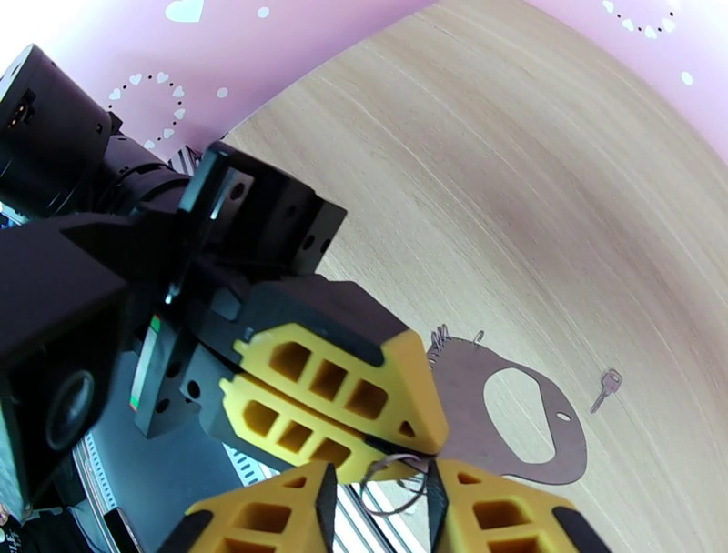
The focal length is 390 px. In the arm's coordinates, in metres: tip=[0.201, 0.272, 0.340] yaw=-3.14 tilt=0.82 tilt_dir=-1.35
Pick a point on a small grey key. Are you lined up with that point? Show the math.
Small grey key: at (612, 378)
Going straight down, the gripper lands at: (391, 470)
Gap right in the image ≈ 0.192 m
Gap up in the image ≈ 0.029 m
Image right, in the arm's axes = (cos(yaw), sin(yaw)) = (cos(-3.14), sin(-3.14)) = (-1.000, -0.002)
Image up, in the arm's axes = (-sin(yaw), cos(yaw)) = (0.002, -1.000)
Move = gap right × image right + gap up × image up = 0.192 × (-1.000, -0.002) + 0.029 × (0.002, -1.000) = (-0.192, -0.029) m
New position = tip + move = (0.201, 0.272) + (-0.192, -0.029) = (0.009, 0.243) m
Distance to move = √((-0.192)² + (-0.029)²) = 0.194 m
Lined up (within 0.02 m)? 0.194 ≥ 0.02, so no
